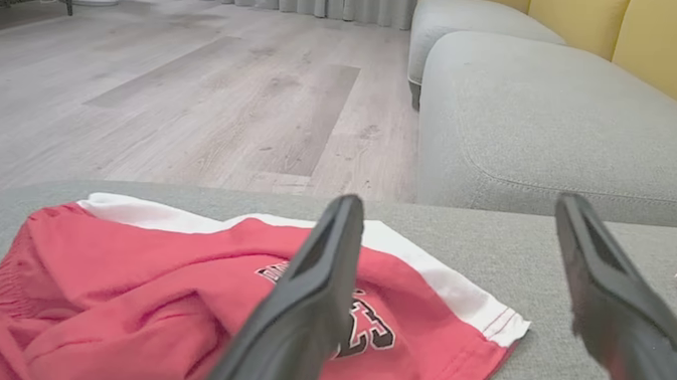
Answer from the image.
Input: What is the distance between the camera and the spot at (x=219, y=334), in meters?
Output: I'd estimate 0.181 meters.
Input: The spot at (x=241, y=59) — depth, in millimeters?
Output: Depth: 2243 millimeters.
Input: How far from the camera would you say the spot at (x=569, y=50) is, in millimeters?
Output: 1309 millimeters from the camera.
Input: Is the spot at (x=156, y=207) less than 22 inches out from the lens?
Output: yes
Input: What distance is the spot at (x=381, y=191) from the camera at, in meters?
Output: It's about 1.219 meters away.
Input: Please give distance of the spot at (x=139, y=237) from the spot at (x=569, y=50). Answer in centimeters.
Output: approx 134.3 centimeters
